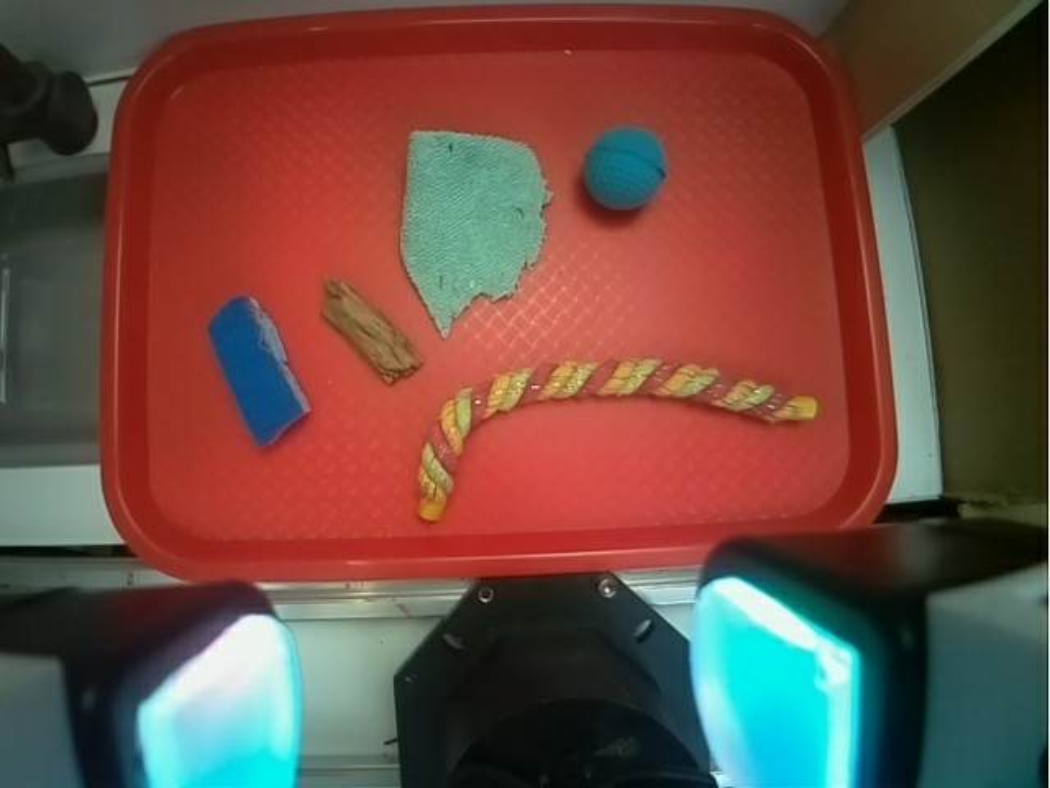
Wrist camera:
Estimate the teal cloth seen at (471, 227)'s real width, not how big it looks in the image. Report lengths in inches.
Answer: 2.9 in
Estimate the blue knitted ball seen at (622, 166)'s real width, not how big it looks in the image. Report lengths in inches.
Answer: 1.5 in
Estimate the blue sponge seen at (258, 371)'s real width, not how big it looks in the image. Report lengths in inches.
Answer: 1.2 in
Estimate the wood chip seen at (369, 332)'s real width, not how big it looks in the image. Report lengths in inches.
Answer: 0.9 in
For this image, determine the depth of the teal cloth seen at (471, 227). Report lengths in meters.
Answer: 0.272 m
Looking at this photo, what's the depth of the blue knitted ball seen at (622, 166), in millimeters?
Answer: 253 mm
